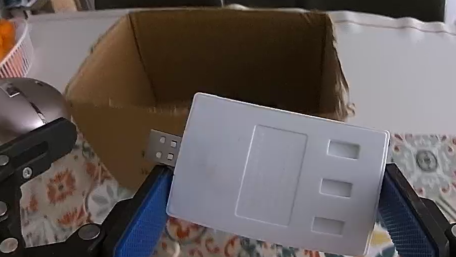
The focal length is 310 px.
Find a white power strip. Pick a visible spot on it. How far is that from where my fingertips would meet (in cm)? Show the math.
Where the fingertips would meet: at (277, 171), depth ≈ 12.9 cm
White power strip: at (257, 172), depth ≈ 10.6 cm
Ahead = object depth - fingertip depth = 10.6 - 12.9 = -2.3 cm
Right of the fingertips ≈ -0.7 cm
Down from the fingertips ≈ -0.6 cm
Distance = √(ahead² + right² + down²) = √((-2.3)² + (-0.7)² + (-0.6)²) = 2.5 cm
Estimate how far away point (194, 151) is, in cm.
10.8
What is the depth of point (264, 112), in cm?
11.2
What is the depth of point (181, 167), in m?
0.107
